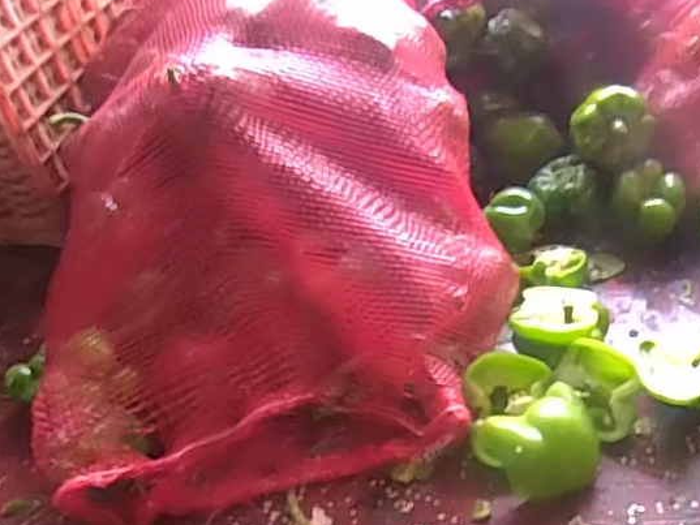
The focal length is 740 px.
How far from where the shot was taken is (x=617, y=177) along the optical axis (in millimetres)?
749

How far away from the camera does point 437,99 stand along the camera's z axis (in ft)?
2.185

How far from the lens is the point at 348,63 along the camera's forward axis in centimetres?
63.6

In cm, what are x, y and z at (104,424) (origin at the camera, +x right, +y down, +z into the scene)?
(-18.3, 12.2, 58.8)

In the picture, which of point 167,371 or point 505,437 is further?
point 167,371

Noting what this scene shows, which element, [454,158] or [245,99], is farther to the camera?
[454,158]

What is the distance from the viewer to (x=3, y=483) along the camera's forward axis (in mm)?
672

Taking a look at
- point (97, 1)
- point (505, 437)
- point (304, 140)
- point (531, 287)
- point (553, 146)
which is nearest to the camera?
point (505, 437)

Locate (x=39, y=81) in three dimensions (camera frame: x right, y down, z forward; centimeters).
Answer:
(-34.5, -20.5, 86.8)

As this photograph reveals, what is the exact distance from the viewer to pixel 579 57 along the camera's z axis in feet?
3.132

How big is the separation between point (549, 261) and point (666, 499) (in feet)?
0.814

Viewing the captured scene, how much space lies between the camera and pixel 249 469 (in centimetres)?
63.0

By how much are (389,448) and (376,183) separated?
0.217 metres

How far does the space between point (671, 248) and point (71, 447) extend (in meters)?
0.583

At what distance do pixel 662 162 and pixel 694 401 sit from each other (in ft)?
0.993

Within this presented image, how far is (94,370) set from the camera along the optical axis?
613 mm

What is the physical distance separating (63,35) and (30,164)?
0.172 meters

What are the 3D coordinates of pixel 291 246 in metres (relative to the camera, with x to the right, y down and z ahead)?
(-0.049, -0.014, 0.656)

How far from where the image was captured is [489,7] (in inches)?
35.50

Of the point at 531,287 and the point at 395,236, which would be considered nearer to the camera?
the point at 395,236

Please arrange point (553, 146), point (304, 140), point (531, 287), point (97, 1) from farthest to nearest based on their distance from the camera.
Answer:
point (97, 1), point (553, 146), point (531, 287), point (304, 140)

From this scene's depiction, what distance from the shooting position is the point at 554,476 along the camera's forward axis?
1.801ft

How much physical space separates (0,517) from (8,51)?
0.473 metres
